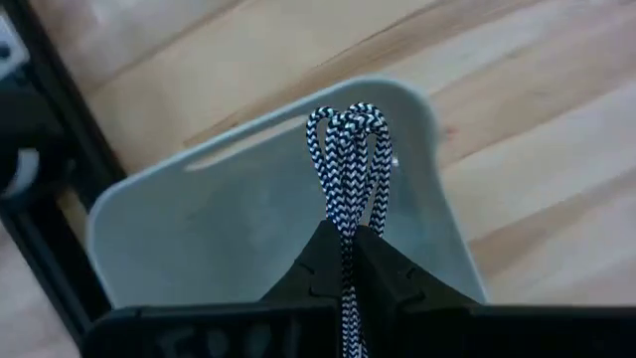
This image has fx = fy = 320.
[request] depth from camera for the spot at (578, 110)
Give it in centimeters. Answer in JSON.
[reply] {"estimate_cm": 17.0}
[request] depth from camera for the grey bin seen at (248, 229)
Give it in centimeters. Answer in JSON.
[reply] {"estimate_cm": 19.4}
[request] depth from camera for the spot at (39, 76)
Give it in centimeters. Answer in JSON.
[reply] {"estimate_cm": 17.8}
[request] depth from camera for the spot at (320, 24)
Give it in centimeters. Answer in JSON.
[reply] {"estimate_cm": 17.9}
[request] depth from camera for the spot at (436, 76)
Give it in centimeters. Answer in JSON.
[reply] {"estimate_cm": 17.6}
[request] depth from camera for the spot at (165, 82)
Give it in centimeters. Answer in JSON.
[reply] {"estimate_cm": 19.2}
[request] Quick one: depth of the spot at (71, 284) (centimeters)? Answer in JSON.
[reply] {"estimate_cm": 19.0}
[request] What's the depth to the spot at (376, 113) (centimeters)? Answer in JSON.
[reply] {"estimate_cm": 10.2}
